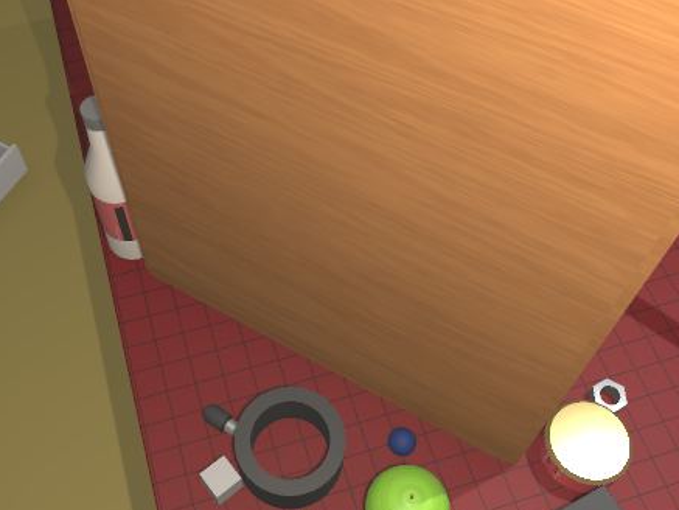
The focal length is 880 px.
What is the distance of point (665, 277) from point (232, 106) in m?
0.599

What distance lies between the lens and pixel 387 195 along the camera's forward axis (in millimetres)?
621

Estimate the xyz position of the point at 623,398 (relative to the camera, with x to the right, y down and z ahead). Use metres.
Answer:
(0.289, 0.146, 0.916)

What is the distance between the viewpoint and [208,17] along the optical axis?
0.562 metres

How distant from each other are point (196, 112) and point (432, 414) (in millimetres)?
404

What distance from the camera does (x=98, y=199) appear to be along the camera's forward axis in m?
0.894

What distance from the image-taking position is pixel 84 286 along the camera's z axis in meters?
1.912

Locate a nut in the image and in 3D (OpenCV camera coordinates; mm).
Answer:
(611, 389), at (281, 138, 928)

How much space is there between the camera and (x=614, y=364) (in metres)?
0.953

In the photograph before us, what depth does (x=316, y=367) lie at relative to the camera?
36.87 inches

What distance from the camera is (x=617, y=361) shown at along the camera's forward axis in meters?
0.955

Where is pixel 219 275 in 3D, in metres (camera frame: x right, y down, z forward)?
(-0.120, 0.021, 0.887)

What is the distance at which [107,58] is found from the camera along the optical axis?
2.177ft
